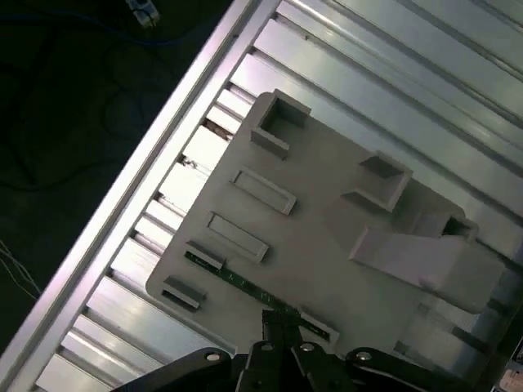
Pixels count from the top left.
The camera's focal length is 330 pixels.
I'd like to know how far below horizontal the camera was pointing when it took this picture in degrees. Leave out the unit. 87
